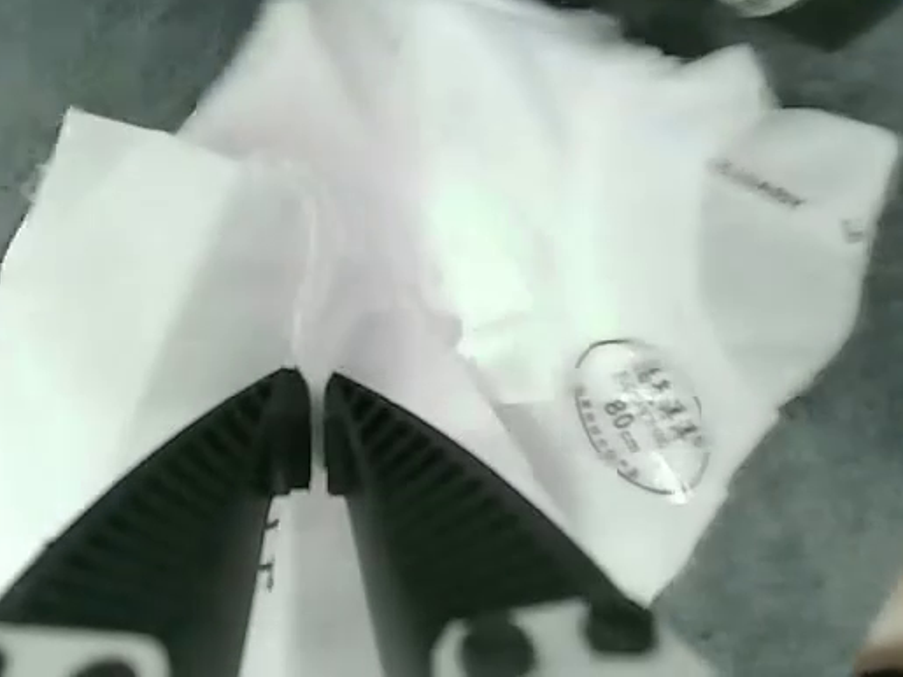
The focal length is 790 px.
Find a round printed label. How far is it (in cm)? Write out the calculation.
Position in the image: (639, 413)
Edges: (582, 355), (700, 480)
Apparent span = sqrt((700 - 582)^2 + (480 - 355)^2) = 172 px
True span ≈ 3.4 cm
Depth = focal length * true span / apparent span = 790 * 3.4 / 172 = 15.6 cm
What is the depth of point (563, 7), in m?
0.158
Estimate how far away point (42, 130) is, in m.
0.171
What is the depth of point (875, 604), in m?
0.175
